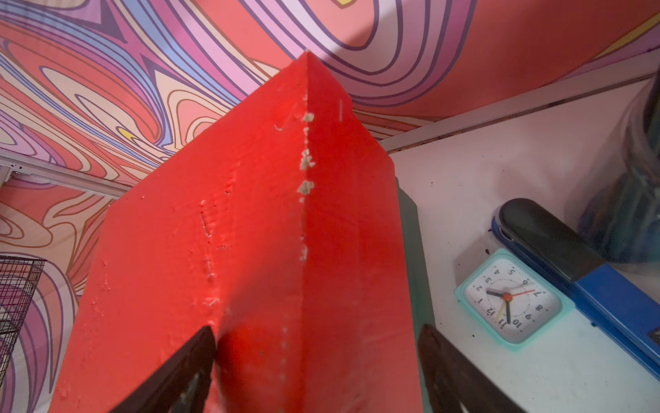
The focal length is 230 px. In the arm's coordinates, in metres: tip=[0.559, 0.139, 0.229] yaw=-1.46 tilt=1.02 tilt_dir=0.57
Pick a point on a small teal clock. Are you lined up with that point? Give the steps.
Small teal clock: pixel (514, 303)
Spot straight below the gripper: (321, 338)
Gap right in the picture ≈ 0.071 m
Gap up in the picture ≈ 0.017 m
Picture right, in the arm's axes = (cos(yaw), sin(yaw)) = (cos(-1.46), sin(-1.46)) = (0.111, -0.994)
Picture up, in the arm's axes = (-sin(yaw), cos(yaw)) = (0.994, 0.111)
Move = gap right × picture right + gap up × picture up = 0.071 × (0.111, -0.994) + 0.017 × (0.994, 0.111) = (0.025, -0.069) m
Goal = tip + move = (0.559, 0.139) + (0.025, -0.069) = (0.584, 0.070) m
Length of the move = √(0.025² + (-0.069)²) = 0.073 m
Lined up (within 0.02 m)? 0.073 ≥ 0.02, so no
